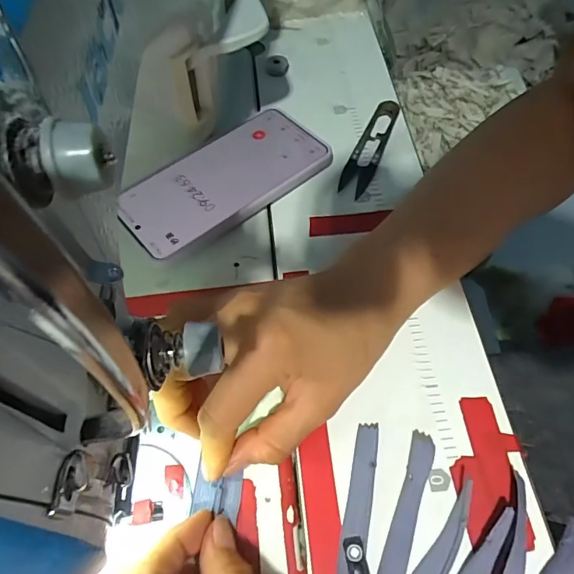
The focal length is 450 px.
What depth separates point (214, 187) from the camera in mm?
326

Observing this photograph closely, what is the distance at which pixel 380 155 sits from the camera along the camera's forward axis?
0.353 m

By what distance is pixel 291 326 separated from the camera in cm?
20.6

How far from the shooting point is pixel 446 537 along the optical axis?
0.217 m

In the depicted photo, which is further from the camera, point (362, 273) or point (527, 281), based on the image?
point (527, 281)

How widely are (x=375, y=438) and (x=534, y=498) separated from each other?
3.25 inches

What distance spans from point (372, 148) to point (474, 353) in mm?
183

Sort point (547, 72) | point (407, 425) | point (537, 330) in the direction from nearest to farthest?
1. point (407, 425)
2. point (537, 330)
3. point (547, 72)

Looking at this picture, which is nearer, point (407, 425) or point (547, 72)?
point (407, 425)

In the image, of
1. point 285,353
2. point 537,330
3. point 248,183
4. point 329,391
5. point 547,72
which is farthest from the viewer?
point 547,72

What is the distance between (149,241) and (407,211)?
0.569 feet

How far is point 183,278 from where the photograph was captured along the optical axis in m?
0.301

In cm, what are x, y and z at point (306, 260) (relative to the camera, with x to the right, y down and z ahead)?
(1.4, -1.8, 30.8)

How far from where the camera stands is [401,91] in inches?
33.87

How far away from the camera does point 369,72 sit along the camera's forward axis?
0.399 m

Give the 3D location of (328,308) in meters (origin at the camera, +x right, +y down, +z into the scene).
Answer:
(0.020, 0.010, 0.219)

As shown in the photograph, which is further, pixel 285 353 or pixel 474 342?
pixel 474 342

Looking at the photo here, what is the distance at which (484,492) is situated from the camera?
0.230 metres

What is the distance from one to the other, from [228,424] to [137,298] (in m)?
0.129

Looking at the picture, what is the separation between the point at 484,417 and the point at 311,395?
10.3 centimetres

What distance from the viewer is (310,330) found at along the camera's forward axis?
0.208m

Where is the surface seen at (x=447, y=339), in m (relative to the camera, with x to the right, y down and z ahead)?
(0.098, 0.032, 0.273)

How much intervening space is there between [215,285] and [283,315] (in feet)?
0.347
